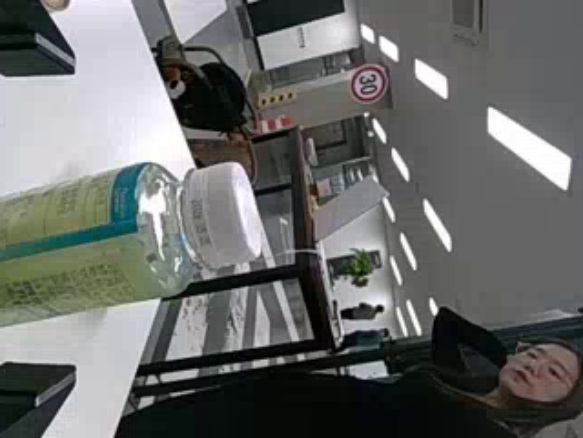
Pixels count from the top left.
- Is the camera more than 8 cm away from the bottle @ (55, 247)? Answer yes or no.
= yes
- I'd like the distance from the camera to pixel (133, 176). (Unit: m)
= 0.153
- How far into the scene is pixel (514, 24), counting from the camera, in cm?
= 316.4
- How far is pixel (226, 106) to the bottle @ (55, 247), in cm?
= 170.8
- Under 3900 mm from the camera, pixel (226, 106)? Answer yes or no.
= yes
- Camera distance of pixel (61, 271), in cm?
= 15.0
